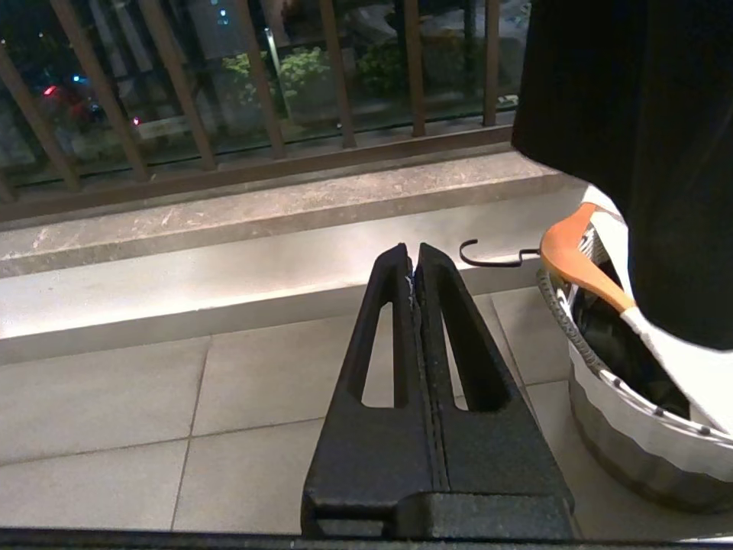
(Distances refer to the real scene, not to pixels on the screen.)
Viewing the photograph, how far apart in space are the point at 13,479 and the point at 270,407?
1.465 feet

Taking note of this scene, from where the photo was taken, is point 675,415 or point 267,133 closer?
point 675,415

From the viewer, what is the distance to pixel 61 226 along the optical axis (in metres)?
0.903

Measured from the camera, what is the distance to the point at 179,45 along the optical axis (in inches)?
30.56

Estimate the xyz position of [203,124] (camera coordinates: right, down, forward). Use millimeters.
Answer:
(-276, -258, 856)

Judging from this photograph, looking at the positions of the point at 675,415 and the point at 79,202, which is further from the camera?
the point at 79,202

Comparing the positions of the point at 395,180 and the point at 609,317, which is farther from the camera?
the point at 395,180

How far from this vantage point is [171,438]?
861 millimetres

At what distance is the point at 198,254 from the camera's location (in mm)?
905

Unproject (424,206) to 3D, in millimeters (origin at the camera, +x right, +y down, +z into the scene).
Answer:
(100, -117, 854)

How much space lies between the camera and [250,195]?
0.897 meters

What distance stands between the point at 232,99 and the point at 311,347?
0.465 m

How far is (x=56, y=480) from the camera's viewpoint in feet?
2.726

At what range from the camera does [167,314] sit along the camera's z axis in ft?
3.220

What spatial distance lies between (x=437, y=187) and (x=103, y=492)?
74.1cm

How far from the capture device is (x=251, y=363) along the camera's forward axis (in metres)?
0.957

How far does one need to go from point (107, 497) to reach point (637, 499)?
79.8 centimetres
